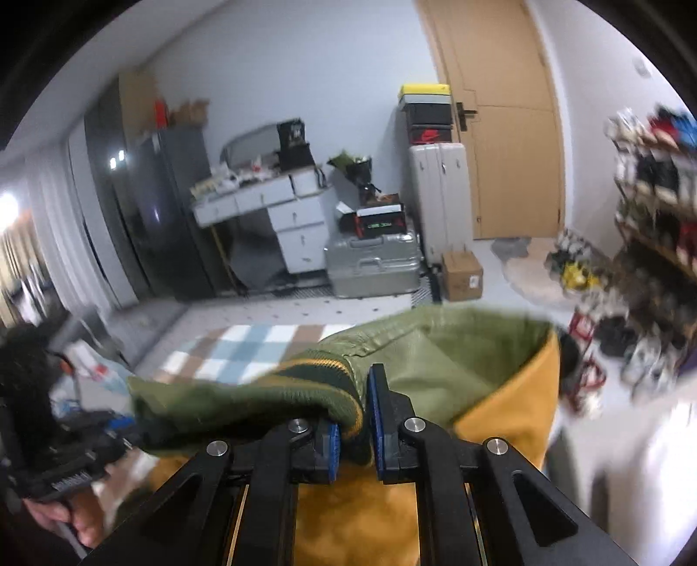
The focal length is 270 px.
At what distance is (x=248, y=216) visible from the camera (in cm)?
172.6

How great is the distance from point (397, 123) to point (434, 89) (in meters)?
0.45

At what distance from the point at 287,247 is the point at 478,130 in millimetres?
1459

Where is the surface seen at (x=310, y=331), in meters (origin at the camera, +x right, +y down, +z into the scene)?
(-0.092, 0.063, 0.536)

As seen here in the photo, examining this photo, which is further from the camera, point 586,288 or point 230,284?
point 230,284

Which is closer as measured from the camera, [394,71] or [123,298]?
[394,71]

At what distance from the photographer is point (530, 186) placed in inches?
58.27

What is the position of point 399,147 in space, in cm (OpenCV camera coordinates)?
(27.9, -98.2, 152.2)

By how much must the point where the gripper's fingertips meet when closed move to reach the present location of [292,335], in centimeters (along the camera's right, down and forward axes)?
(-12.9, 3.5, 40.4)

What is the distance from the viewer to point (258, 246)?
1794mm

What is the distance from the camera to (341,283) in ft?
4.52

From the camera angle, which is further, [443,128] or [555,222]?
[555,222]

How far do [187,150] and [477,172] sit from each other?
6.701 ft

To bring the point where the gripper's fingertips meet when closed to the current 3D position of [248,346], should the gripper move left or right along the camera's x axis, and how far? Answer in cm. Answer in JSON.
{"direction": "left", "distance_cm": 22.5}

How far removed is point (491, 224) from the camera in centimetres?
170.0

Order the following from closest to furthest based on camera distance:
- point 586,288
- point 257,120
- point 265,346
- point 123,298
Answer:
point 265,346
point 586,288
point 257,120
point 123,298

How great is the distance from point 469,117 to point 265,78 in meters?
1.41

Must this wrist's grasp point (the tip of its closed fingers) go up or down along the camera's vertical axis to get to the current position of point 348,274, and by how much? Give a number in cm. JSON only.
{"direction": "up", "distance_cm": 16.5}

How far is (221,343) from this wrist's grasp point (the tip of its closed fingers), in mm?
518

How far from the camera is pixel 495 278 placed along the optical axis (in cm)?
131.4

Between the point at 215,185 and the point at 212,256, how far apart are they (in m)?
0.52

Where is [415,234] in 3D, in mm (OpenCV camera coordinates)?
(291, -320, 1274)

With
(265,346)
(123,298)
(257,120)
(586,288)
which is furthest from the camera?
(123,298)

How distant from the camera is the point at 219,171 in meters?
1.51

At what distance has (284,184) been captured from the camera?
134.3 centimetres

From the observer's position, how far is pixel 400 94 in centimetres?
120.5

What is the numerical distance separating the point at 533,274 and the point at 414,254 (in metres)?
0.71
